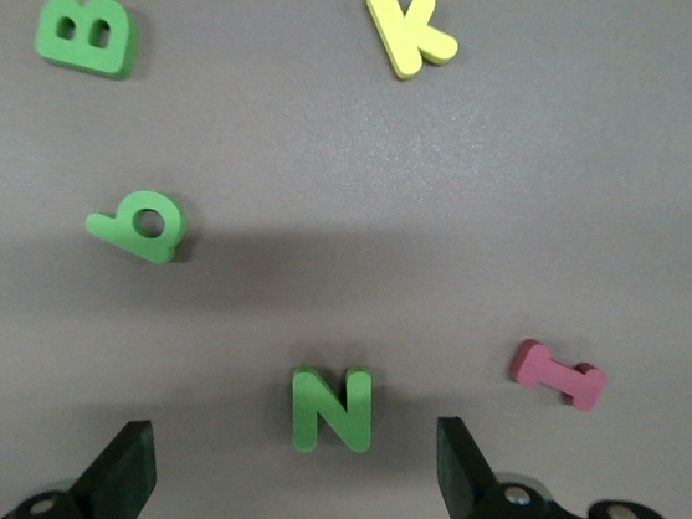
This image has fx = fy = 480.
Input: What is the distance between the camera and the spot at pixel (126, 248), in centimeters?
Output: 17 cm.
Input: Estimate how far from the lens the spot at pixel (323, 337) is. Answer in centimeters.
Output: 18 cm.
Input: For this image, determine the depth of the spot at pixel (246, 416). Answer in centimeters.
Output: 19 cm.
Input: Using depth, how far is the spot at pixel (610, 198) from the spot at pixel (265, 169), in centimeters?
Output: 13 cm.
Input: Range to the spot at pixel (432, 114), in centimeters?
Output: 17 cm.
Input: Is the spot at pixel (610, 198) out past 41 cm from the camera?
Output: No.
